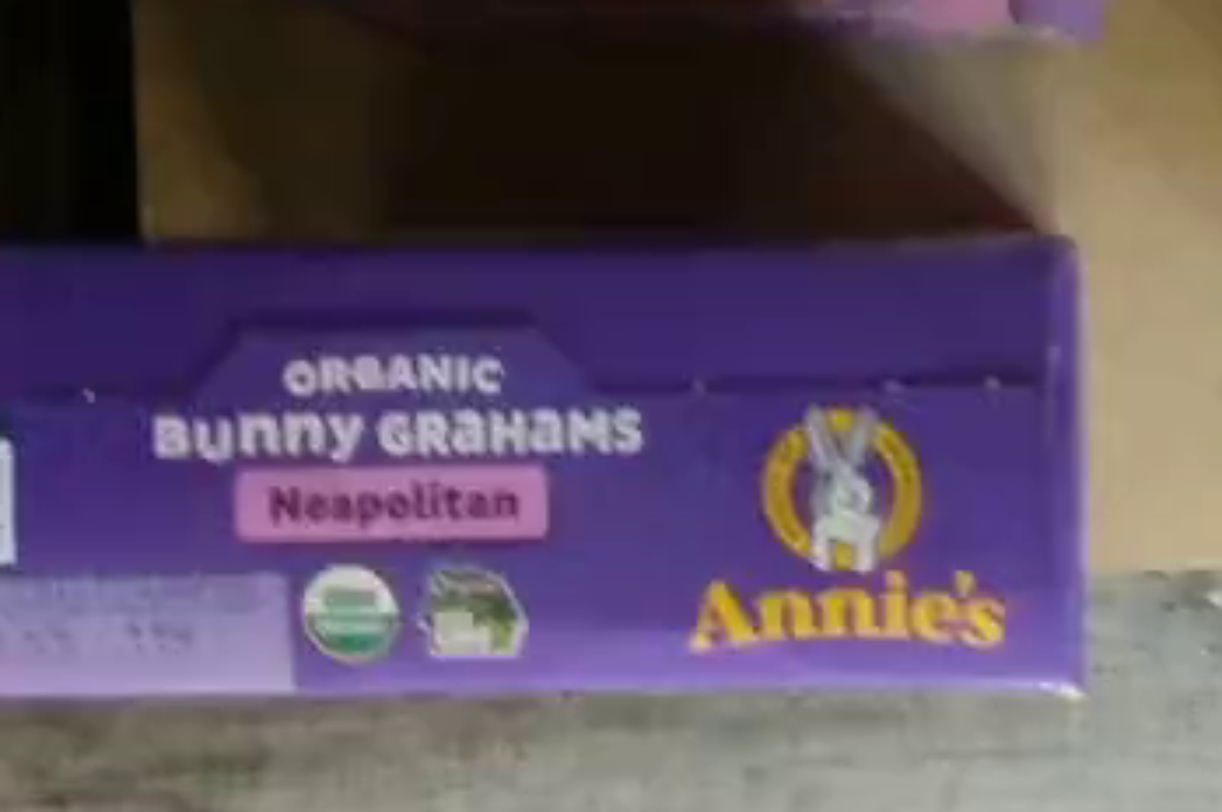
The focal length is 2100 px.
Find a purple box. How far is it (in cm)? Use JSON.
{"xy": [169, 470], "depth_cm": 21.3}
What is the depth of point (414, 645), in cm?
21.2
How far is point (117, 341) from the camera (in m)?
0.214
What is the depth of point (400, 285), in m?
0.212
